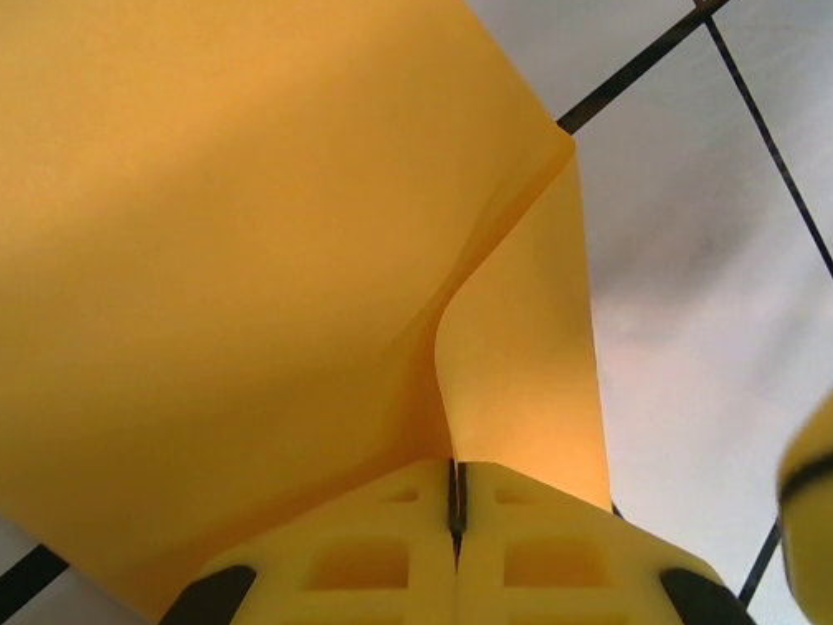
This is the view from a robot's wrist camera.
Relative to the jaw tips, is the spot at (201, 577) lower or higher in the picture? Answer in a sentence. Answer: The spot at (201, 577) is lower in the picture.
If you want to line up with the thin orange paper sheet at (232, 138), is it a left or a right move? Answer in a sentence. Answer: To line up with the thin orange paper sheet at (232, 138), the gripper must shift left.
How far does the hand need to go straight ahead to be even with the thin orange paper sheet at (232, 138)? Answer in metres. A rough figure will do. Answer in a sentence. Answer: The gripper's remaining advance to be level with the thin orange paper sheet at (232, 138) is 0.02 metres.
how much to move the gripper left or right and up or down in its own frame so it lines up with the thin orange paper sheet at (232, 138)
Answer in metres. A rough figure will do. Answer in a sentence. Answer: In the gripper's own frame, pointing the fingers straight at the thin orange paper sheet at (232, 138) calls for a shift of 0.03 metres left and 0.05 metres up.
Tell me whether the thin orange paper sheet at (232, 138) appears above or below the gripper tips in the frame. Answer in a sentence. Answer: The thin orange paper sheet at (232, 138) appears above the gripper tips in the frame.
